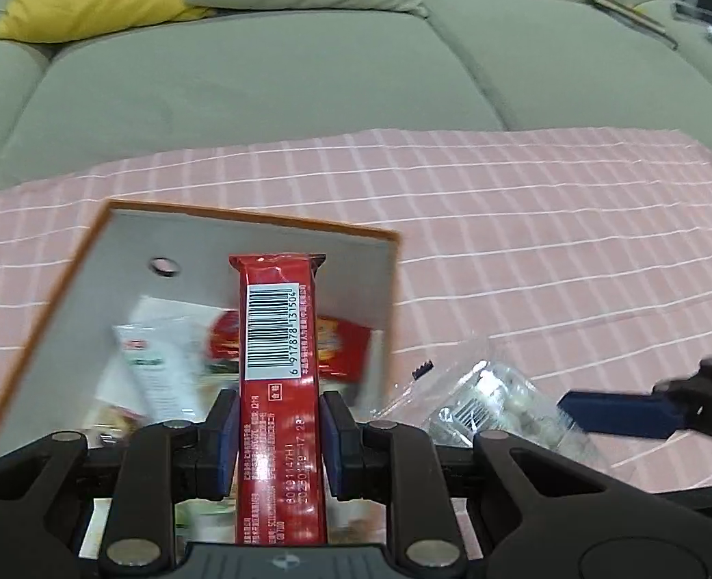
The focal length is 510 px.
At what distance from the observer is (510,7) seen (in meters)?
0.945

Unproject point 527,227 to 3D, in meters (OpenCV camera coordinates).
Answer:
(0.183, -0.064, 0.517)

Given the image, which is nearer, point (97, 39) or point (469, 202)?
point (469, 202)

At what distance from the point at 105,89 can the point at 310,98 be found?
308 mm

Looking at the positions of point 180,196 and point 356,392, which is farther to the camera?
point 180,196

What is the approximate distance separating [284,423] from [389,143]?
505mm

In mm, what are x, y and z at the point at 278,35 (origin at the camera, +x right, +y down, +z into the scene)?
(-114, -408, 741)

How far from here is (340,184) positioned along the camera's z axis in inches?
21.04

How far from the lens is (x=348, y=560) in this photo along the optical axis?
2.37 inches

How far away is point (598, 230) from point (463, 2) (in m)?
0.671

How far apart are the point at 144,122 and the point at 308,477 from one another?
1.948 ft

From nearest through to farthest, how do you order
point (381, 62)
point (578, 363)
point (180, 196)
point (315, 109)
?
point (578, 363)
point (180, 196)
point (315, 109)
point (381, 62)

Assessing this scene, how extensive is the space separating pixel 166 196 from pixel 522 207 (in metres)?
0.384

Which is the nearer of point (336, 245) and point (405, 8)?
point (336, 245)

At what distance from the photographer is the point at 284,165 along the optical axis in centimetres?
54.8

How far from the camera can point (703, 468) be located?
0.353 meters

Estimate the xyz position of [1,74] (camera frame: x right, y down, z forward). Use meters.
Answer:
(-0.569, -0.357, 0.631)

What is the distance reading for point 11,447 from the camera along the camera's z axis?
23.8 cm

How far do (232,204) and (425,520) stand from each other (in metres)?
0.467

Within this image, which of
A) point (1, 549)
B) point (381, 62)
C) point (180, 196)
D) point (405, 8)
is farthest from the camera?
point (405, 8)

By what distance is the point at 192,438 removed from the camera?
0.344 ft

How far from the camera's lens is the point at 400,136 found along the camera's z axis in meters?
0.613

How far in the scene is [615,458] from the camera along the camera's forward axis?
1.190ft
